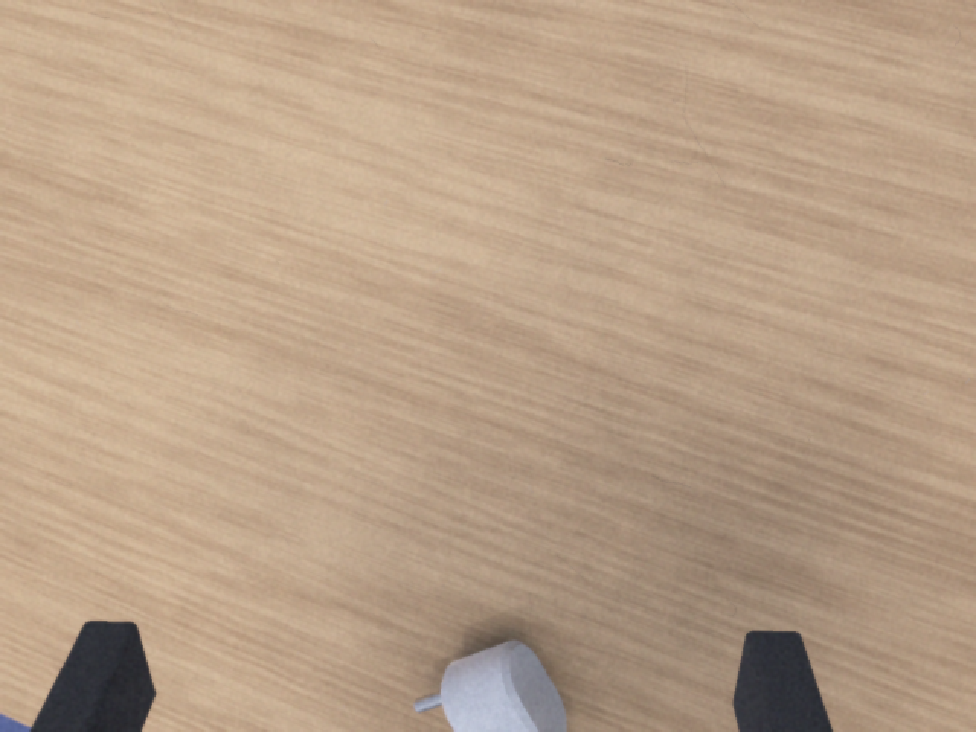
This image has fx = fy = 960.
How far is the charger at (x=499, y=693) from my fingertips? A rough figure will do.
The distance separating the charger at (x=499, y=693) from the fingertips is 6 in.

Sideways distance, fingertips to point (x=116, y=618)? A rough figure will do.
Relative to the jaws, the side-to-side position of point (x=116, y=618) is 5 in left.

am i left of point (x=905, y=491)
Yes.

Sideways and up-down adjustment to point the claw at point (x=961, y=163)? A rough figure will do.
Lining the jaws up with point (x=961, y=163) requires a translation of 5 in right and 1 in up.

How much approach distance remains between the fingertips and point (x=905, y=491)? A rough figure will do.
Only counting the approach direction, point (x=905, y=491) is forward of the fingertip plane by 4 in.

